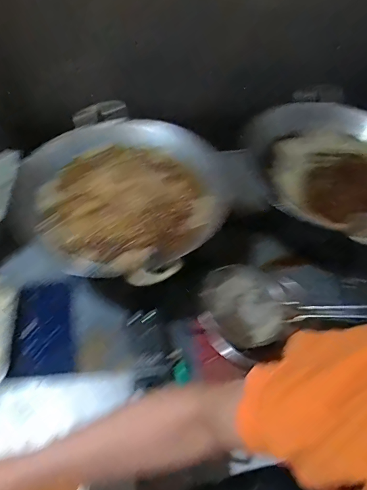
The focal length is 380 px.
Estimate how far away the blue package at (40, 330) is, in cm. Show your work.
Endpoints: (40, 284), (40, 375)
Real span ≈ 21.5 cm
Span in pixels = 375 - 284 = 91 px
Depth = focal length × real span / span in pixels = 380 × 21.5 / 91 = 89.8 cm
